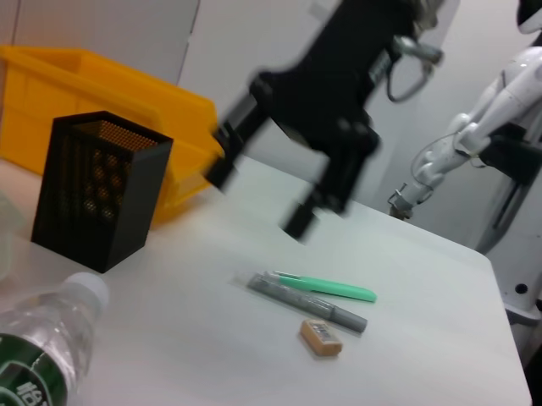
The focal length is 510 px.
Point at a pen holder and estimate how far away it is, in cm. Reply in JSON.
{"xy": [106, 162], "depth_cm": 39.8}
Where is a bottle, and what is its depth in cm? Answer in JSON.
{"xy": [47, 330], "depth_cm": 26.2}
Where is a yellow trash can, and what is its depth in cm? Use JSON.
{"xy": [52, 82], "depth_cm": 51.6}
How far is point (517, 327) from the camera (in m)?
2.085
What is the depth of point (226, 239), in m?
0.566
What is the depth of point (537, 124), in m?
2.001
